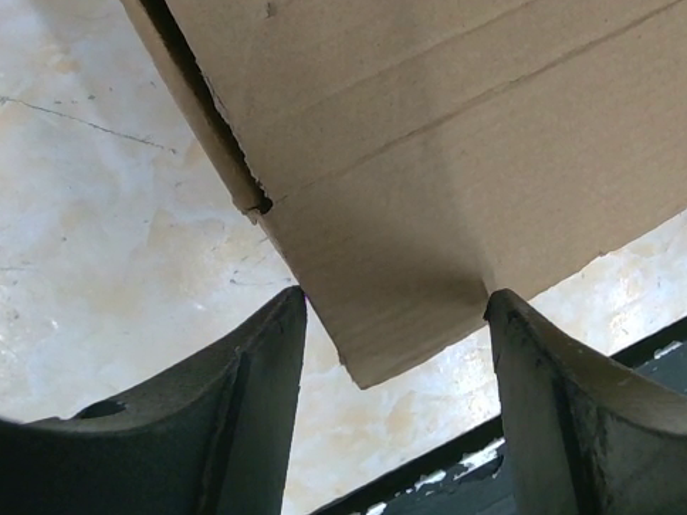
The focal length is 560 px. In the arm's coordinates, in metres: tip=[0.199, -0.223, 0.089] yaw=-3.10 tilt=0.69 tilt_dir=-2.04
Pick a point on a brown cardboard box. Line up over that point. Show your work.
Brown cardboard box: pixel (480, 47)
Where the gripper would land: (405, 303)
Offset right in the picture ≈ 0.020 m
Offset up in the picture ≈ 0.065 m
Picture right, in the arm's axes = (cos(yaw), sin(yaw)) = (cos(-3.10), sin(-3.10)) = (-0.999, -0.042)
Picture up, in the arm's axes = (-sin(yaw), cos(yaw)) = (0.042, -0.999)
Move = offset right · picture right + offset up · picture up = 0.020 · (-0.999, -0.042) + 0.065 · (0.042, -0.999) = (-0.017, -0.066) m
Target = tip + move = (0.199, -0.223) + (-0.017, -0.066) = (0.182, -0.289) m
Length of the move = √((-0.017)² + (-0.066)²) = 0.068 m
Lined up before the move (within 0.02 m)? 0.068 ≥ 0.02, so no
